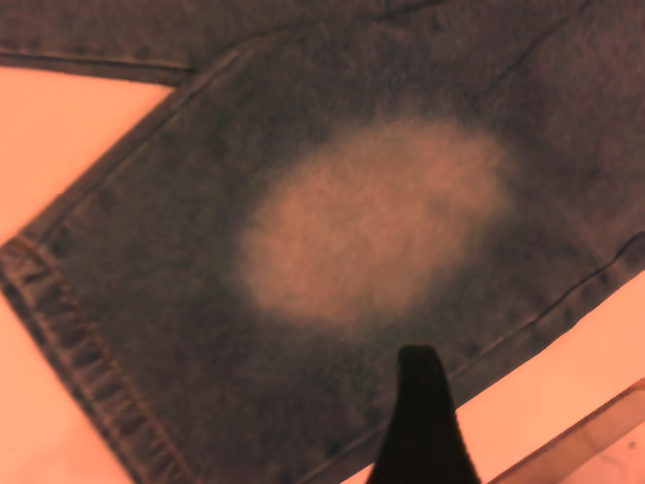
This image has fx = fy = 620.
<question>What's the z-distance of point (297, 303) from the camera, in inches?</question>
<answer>11.7in</answer>
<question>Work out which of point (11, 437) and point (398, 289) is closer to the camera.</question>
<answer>Point (11, 437)</answer>
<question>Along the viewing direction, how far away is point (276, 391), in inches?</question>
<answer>11.4in</answer>
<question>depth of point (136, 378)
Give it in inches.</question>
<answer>10.9in</answer>
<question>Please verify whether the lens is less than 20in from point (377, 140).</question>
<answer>Yes</answer>
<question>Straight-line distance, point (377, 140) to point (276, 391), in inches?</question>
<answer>5.2in</answer>
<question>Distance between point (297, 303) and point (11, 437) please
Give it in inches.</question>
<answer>5.3in</answer>
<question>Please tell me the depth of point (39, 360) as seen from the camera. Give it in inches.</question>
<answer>10.6in</answer>
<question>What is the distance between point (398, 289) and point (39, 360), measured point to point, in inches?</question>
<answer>6.6in</answer>
